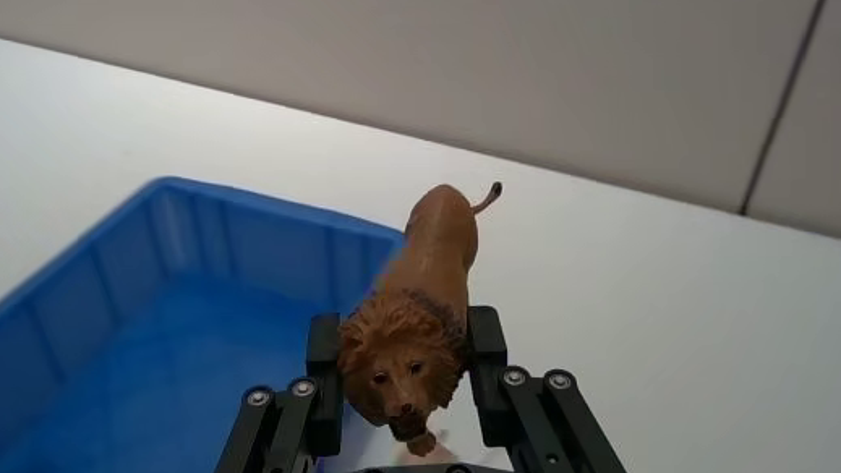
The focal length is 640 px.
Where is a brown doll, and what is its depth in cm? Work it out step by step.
Position in the image: (430, 268)
Edges: (363, 299), (466, 321)
Size in the image = sqrt((466 - 363)**2 + (321 - 299)**2) = 105 px
Actual size ~ 2.6 cm
Depth = focal length * actual size / size in the image = 640 * 2.6 / 105 = 15.8 cm
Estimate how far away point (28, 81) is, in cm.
68.4
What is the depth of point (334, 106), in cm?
62.8
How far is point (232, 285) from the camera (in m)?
0.422
